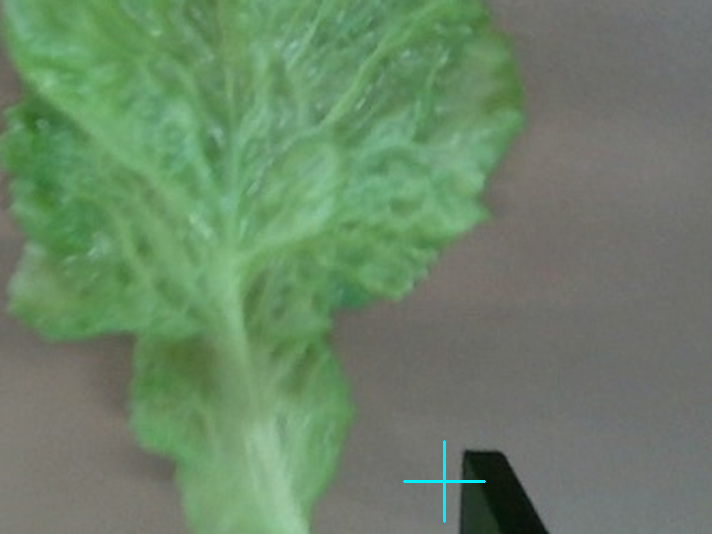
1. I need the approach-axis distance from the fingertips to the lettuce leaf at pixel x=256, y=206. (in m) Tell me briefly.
0.021 meters in the pointing direction.
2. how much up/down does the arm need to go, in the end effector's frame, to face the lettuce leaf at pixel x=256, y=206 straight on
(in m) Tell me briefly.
0.049 meters up relative to the gripper axis.
